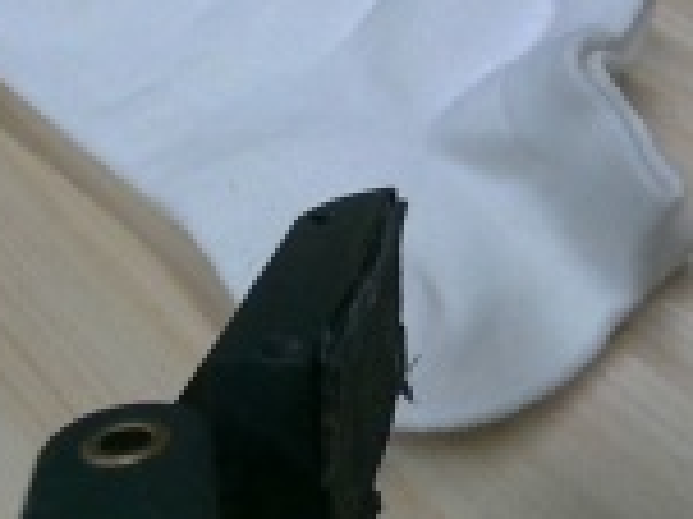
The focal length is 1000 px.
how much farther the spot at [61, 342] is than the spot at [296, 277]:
9.9 centimeters
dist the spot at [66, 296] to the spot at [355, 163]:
5.6 centimeters
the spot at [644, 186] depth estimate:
14.8 centimeters
